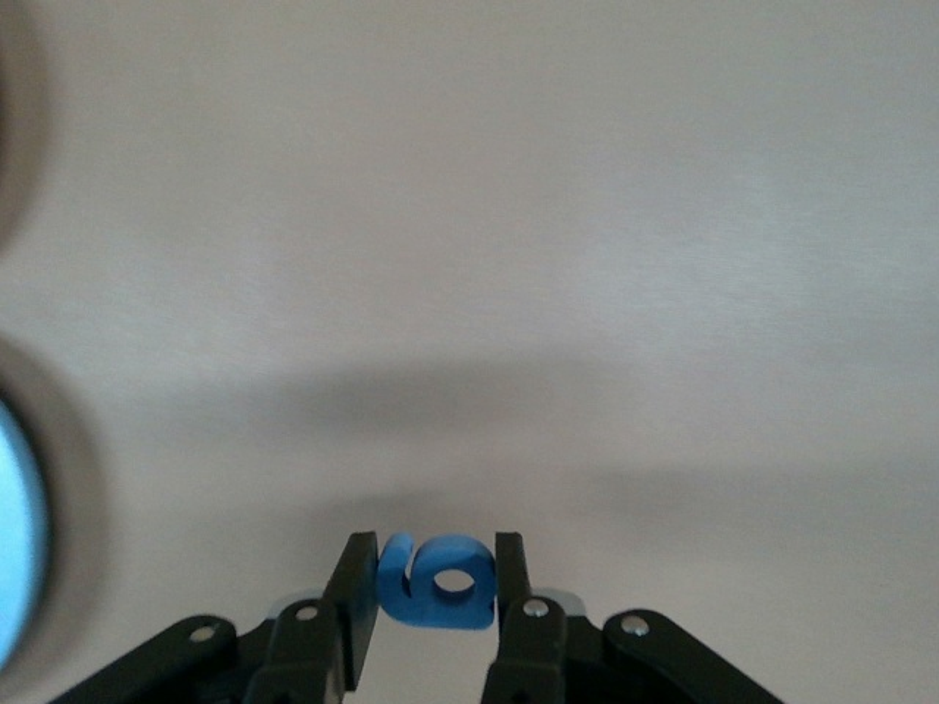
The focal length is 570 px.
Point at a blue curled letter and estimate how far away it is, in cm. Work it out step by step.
Location: (413, 600)
Endpoints: (434, 626), (438, 536)
Span in the image = √((438 − 434)² + (626 − 536)²) = 90 px
Actual span ≈ 2.3 cm
Depth = focal length × actual span / span in the image = 570 × 2.3 / 90 = 14.6 cm
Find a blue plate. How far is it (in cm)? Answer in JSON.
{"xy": [24, 512], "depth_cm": 27.0}
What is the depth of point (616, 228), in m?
0.241
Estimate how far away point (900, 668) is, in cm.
23.1
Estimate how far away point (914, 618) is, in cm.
22.9
